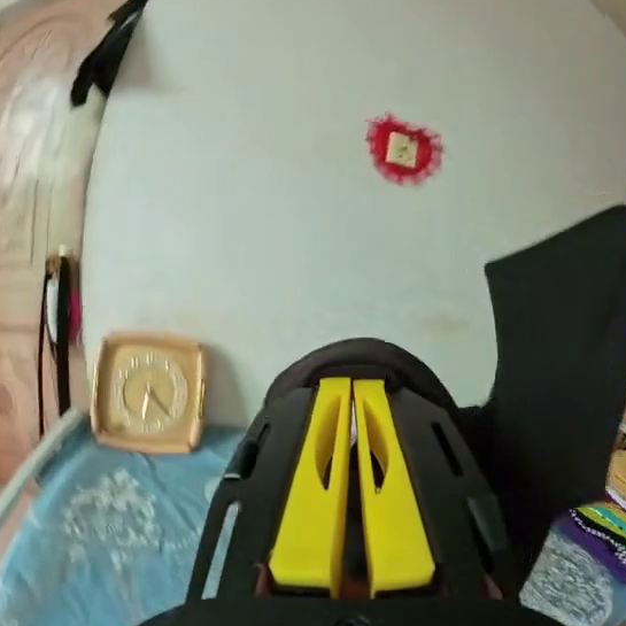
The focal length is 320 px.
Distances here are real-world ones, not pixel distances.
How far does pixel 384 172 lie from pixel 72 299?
3.928 ft

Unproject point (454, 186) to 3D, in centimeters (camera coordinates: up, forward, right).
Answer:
(49.5, 111.1, 50.6)

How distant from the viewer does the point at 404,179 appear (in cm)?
109.4

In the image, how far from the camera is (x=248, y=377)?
116.2 centimetres

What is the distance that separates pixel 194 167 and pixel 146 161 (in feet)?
0.590

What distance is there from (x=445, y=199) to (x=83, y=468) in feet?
5.068

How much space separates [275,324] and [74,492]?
2.807ft

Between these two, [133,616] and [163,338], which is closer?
[133,616]

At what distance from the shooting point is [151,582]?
0.503 metres

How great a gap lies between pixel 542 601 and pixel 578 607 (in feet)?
0.390

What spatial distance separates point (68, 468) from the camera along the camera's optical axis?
79.4 cm

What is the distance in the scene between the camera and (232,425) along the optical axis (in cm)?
118.2

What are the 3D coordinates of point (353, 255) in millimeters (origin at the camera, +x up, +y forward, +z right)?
(203, 1130, 137)

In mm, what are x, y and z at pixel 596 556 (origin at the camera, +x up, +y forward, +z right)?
(-711, 542, 889)

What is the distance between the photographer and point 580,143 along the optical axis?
1113 millimetres

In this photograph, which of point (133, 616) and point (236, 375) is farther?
point (236, 375)

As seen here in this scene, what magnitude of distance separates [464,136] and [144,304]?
4.280 ft

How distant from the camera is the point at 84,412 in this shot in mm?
1003

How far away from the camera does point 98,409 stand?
3.146ft

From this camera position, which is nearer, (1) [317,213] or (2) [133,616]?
(2) [133,616]

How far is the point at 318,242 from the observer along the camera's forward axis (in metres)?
1.110
